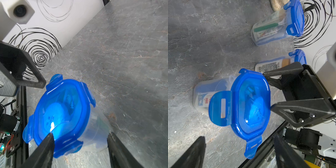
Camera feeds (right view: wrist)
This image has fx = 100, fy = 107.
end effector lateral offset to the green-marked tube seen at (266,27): 83 mm right
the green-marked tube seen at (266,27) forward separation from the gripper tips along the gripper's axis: 289 mm
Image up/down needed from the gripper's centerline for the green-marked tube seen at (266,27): Up
